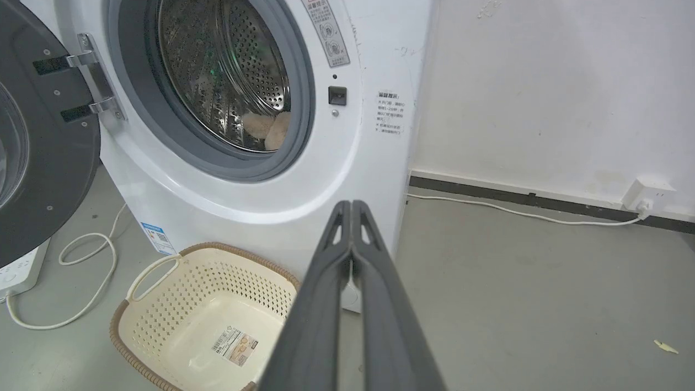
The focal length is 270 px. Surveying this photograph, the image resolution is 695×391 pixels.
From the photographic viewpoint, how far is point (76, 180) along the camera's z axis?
1.432ft

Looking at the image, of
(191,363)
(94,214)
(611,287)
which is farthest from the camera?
(94,214)

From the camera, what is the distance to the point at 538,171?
2.664ft

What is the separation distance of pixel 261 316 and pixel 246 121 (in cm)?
44.4

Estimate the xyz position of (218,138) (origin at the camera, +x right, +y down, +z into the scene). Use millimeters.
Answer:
(-263, -116, 540)

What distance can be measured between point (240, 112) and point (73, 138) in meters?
0.31

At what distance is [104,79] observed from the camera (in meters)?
0.42

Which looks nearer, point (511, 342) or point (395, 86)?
point (395, 86)

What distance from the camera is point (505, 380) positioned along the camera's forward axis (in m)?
0.51

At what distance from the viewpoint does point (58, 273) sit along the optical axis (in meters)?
0.69

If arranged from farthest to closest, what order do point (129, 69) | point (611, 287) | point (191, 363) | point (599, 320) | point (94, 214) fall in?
point (94, 214)
point (611, 287)
point (599, 320)
point (191, 363)
point (129, 69)

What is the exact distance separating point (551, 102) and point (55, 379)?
4.239 feet

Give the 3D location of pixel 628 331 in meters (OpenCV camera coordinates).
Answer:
(0.619, 0.299, 0.568)

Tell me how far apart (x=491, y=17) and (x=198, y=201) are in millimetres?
782

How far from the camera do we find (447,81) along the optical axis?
0.74m

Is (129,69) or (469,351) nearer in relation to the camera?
(129,69)

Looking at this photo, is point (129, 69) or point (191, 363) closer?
point (129, 69)

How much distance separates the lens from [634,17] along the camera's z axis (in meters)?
0.55

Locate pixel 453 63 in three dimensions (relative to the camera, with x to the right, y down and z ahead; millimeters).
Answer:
(282, -352, 715)

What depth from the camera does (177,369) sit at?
0.51m

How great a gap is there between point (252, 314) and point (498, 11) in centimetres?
90.5

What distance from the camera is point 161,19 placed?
427 millimetres

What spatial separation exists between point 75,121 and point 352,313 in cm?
61.6
